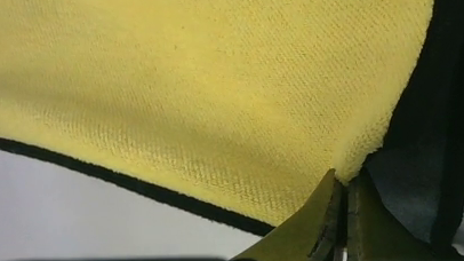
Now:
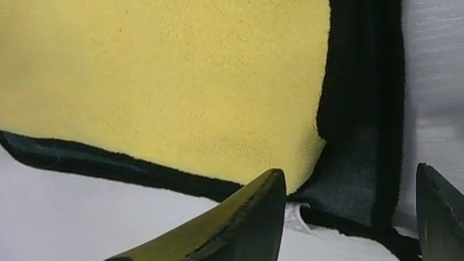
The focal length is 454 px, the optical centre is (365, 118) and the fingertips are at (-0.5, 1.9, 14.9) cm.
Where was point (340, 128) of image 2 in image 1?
[406, 137]
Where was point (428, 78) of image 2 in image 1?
out of view
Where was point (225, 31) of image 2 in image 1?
[289, 45]
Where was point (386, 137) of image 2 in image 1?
[453, 148]
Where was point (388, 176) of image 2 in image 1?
[452, 191]
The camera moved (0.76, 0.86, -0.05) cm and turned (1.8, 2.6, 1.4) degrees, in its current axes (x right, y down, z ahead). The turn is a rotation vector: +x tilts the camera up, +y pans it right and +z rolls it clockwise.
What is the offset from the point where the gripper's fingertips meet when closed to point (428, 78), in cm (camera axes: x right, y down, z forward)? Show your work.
Match in image 1: out of view, so can't triangulate
Depth by eye ≈ 15.8 cm
Right of the camera = (x - centre x) * depth / focal length = (428 - 365) * 15.8 / 454 = 2.2 cm
Down from the camera = (y - centre y) * depth / focal length = (78 - 118) * 15.8 / 454 = -1.4 cm
Offset = (right, down, depth) - fingertips = (2.2, -1.4, 15.8) - (-0.5, 1.9, 14.9) = (2.7, -3.3, 0.9) cm
If I closed now, would that point be between the fingertips? no
